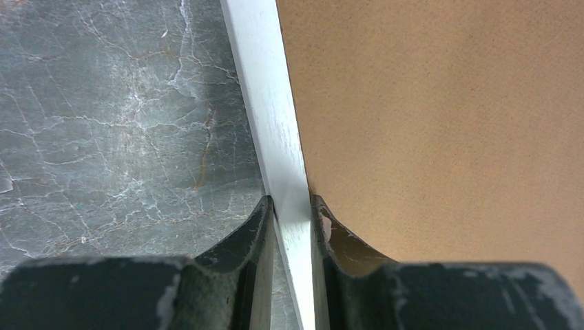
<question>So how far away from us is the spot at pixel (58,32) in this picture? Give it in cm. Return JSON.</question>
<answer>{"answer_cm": 11.5}</answer>
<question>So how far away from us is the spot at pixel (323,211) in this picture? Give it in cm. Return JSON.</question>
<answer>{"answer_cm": 12.7}</answer>
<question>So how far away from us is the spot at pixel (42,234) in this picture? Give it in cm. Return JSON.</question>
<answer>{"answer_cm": 13.9}</answer>
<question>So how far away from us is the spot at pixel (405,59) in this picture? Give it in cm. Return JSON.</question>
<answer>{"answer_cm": 14.5}</answer>
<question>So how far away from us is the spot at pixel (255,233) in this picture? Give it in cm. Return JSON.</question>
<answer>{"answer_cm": 9.6}</answer>
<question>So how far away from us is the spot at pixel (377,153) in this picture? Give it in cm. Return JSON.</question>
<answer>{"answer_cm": 16.1}</answer>
